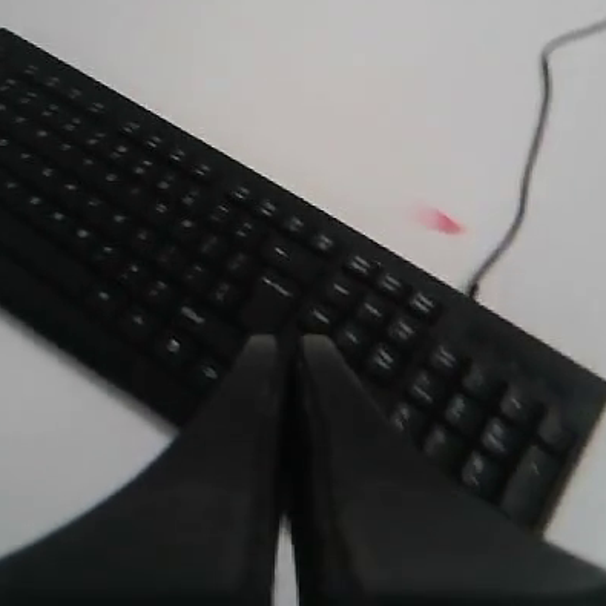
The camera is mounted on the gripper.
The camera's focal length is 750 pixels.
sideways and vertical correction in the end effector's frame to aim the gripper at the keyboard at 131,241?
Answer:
left: 7.8 cm, then down: 8.1 cm
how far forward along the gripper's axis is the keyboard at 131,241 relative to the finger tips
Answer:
28.2 cm
